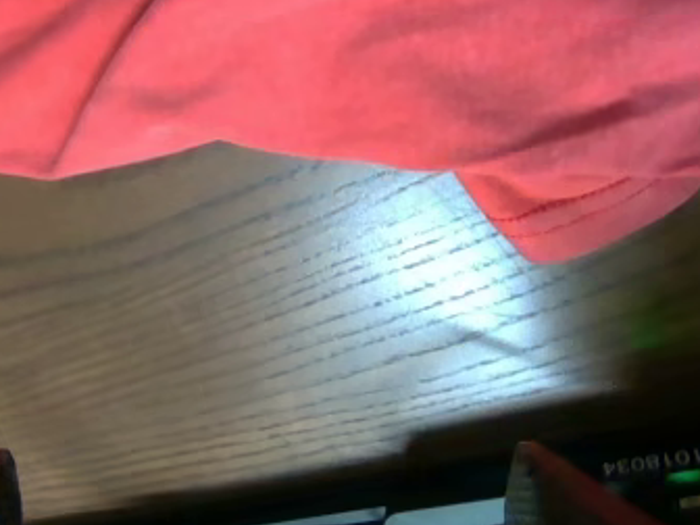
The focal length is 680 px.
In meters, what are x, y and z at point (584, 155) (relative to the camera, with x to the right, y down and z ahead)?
(0.060, -0.028, 0.186)

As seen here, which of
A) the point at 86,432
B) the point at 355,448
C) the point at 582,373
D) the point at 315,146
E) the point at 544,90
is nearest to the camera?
the point at 544,90

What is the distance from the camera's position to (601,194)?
0.192 meters

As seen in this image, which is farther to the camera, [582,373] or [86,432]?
[86,432]

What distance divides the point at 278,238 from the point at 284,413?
0.257ft

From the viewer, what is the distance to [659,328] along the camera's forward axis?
22.7 centimetres

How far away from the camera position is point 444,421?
0.259 m

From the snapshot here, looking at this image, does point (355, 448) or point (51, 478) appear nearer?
point (355, 448)

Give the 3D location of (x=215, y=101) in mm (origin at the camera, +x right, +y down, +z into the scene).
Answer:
(-44, -52, 213)

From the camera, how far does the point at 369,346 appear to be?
0.826ft

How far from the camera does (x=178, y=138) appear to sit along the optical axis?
0.729 ft

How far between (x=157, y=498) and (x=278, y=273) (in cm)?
14.5

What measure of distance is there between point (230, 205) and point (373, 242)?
5.2 centimetres

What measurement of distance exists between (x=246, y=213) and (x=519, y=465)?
161 millimetres

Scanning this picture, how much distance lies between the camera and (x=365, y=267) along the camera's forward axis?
0.779ft

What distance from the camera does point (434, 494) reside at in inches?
9.97

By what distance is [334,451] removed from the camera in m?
0.277

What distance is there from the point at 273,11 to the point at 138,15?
0.049m

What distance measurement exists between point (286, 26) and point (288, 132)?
0.033 meters

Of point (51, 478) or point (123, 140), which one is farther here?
point (51, 478)

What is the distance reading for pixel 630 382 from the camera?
0.778 ft

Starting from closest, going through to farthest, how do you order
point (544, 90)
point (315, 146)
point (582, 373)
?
point (544, 90), point (315, 146), point (582, 373)

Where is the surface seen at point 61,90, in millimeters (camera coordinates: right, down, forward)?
(-102, -61, 227)
